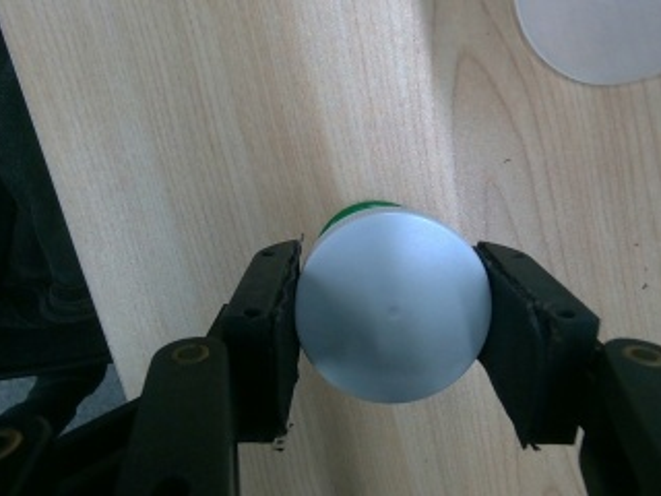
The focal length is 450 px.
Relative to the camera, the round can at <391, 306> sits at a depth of 0.09 m.
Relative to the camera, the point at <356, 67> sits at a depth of 0.13 m.
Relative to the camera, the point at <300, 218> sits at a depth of 0.14 m.
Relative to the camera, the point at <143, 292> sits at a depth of 0.15 m.
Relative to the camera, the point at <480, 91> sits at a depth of 0.13 m.
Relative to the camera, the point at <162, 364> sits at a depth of 0.07 m.
